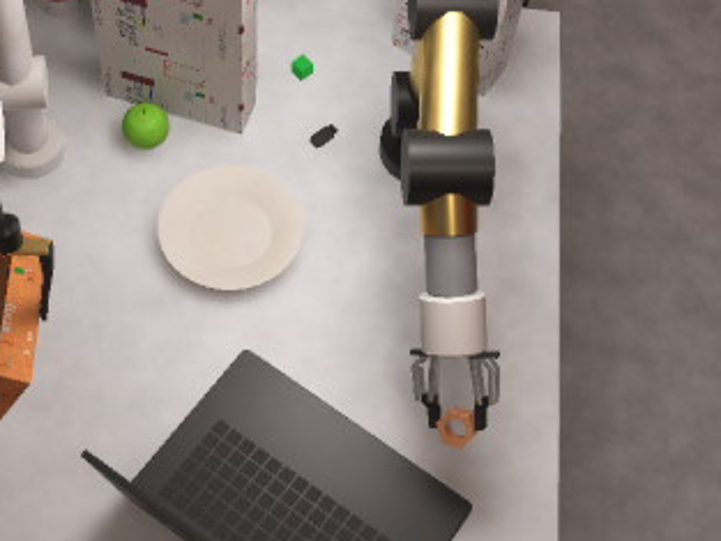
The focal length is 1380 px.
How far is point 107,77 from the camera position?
5.888 feet

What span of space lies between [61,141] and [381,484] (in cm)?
59.8

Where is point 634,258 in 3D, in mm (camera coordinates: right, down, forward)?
(495, -21, 2482)

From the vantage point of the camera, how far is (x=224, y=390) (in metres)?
1.632

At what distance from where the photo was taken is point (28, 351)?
54.77 inches

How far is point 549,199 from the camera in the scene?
1.807 meters

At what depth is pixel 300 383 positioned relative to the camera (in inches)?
65.21

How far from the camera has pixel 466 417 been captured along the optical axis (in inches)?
59.45

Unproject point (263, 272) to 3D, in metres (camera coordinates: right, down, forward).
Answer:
(-0.119, 0.003, 1.707)

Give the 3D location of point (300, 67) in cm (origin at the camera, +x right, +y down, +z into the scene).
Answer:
(-8.1, -27.4, 185.3)

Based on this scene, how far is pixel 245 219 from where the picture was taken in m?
1.754

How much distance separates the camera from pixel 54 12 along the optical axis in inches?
73.86

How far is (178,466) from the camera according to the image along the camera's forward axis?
1.584m

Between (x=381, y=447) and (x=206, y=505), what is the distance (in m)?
0.210
